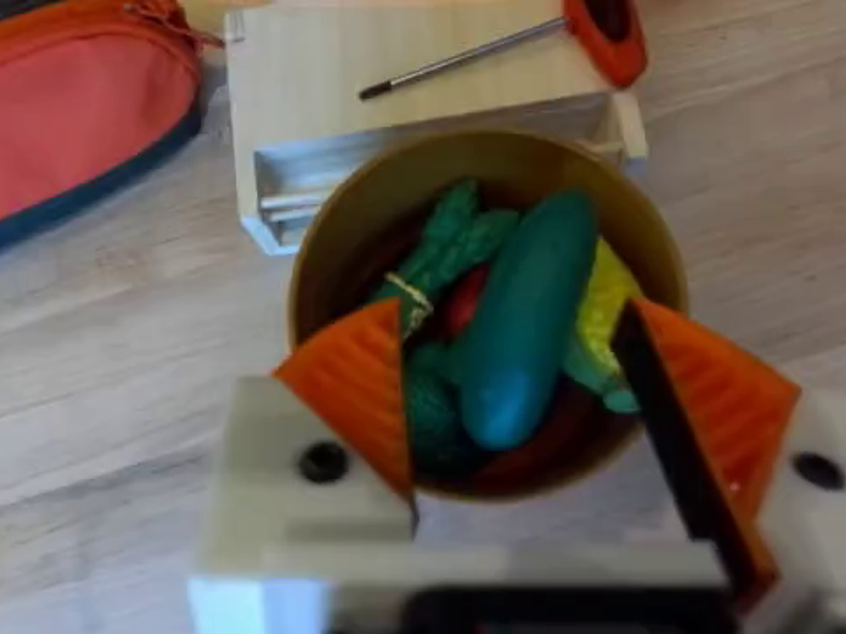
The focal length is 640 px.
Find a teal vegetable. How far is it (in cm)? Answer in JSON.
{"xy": [519, 333], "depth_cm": 23.4}
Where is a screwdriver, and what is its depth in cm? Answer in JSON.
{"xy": [617, 44], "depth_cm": 30.4}
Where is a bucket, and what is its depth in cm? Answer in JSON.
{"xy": [522, 166], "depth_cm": 27.5}
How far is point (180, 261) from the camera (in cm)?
37.3
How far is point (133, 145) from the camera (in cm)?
33.7
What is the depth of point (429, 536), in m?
0.309
